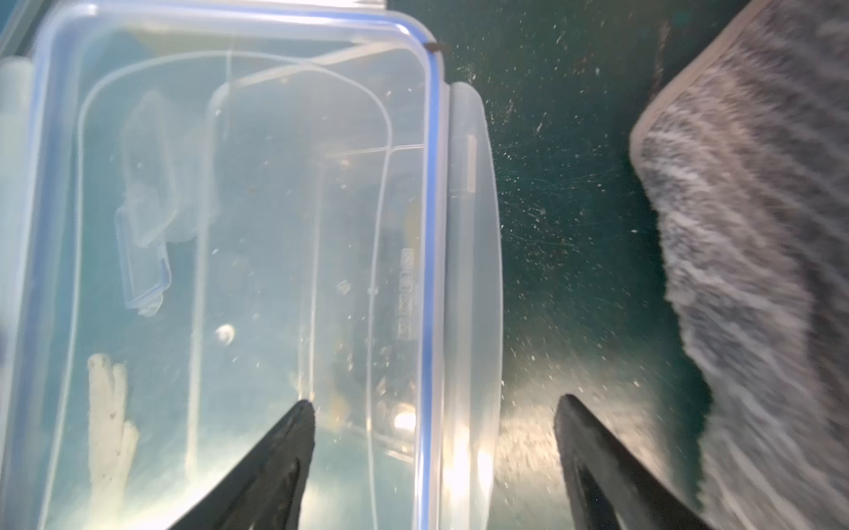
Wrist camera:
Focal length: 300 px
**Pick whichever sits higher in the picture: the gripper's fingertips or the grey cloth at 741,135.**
the grey cloth at 741,135

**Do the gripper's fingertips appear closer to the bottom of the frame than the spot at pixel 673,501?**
no

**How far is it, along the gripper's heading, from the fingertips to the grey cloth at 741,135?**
approximately 6cm

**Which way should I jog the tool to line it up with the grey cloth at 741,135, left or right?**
right

